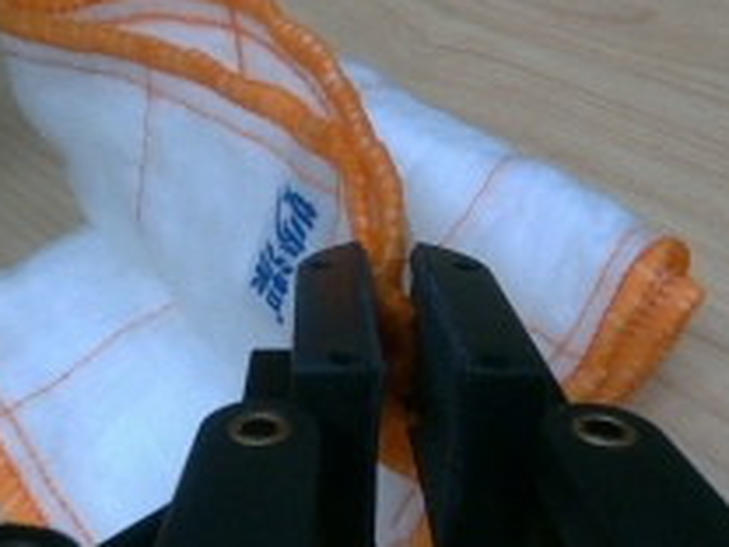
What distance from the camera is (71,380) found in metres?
0.174

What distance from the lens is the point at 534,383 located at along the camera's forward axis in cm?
7.2

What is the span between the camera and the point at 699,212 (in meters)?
0.196

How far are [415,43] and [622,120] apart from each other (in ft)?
0.226

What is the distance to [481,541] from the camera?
0.075m

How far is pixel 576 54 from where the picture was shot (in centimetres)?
23.4

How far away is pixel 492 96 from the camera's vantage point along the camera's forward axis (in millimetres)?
227

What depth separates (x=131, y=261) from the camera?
0.626 ft

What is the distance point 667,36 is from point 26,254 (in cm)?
19.8

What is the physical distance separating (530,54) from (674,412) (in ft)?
0.393

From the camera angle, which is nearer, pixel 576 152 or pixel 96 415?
pixel 96 415

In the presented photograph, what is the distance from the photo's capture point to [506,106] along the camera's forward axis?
0.224m

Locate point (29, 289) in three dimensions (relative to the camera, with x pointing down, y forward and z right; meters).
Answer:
(0.004, 0.188, -0.085)

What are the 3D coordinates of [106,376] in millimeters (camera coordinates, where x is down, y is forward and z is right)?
(24, 175, -61)

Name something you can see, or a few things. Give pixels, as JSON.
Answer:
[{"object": "cloth", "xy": [166, 233]}]

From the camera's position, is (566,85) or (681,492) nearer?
(681,492)

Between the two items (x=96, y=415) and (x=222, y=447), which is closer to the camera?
(x=222, y=447)

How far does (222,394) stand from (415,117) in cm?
8.0
